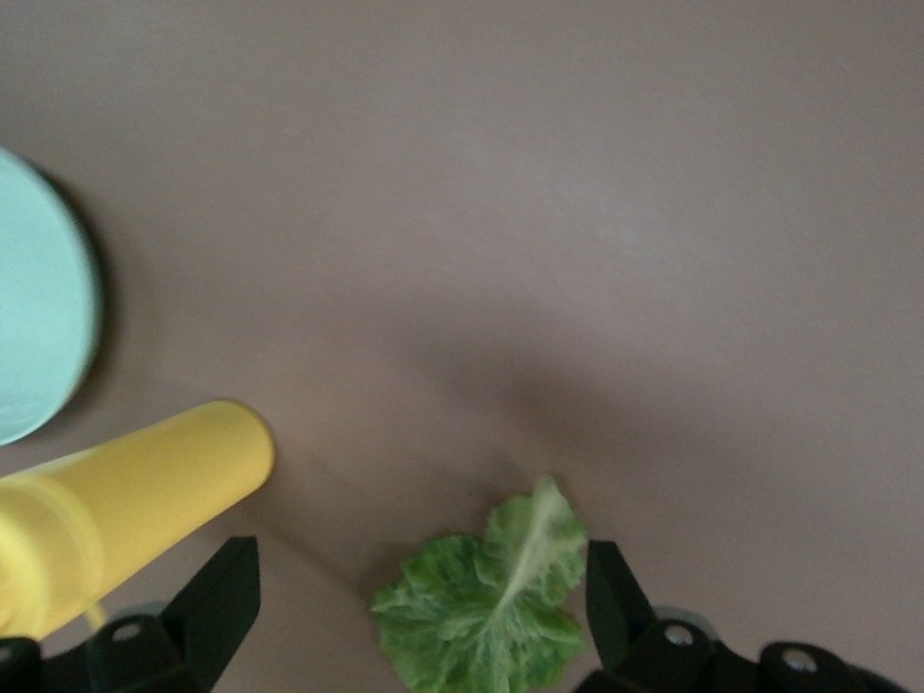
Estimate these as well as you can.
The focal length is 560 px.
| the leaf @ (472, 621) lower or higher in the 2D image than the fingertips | Lower. |
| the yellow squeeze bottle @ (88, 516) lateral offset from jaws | Left 14 centimetres. |
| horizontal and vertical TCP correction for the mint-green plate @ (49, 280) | Left 26 centimetres; up 8 centimetres. |
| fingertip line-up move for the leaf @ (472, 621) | Right 2 centimetres; down 12 centimetres. |
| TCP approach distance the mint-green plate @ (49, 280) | 21 centimetres. |
